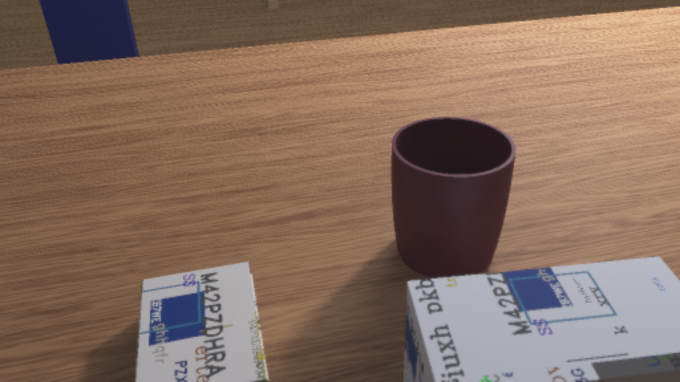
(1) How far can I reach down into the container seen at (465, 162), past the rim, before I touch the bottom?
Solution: 6.8 centimeters
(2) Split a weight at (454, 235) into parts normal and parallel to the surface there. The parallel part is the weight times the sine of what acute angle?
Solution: 87°
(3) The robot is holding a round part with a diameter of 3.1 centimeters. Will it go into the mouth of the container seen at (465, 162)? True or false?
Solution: true
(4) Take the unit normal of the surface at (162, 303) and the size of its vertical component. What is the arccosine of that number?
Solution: 0°
